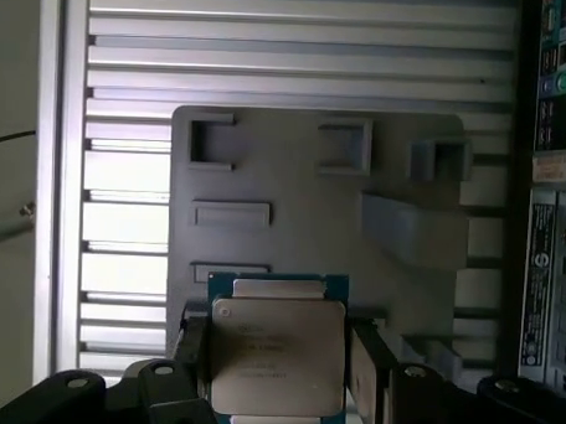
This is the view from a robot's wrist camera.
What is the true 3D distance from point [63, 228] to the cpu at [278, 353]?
roughly 0.270 metres
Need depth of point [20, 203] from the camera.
Maybe 1.156 metres.
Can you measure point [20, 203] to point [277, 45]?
Straight line: 1.025 metres.
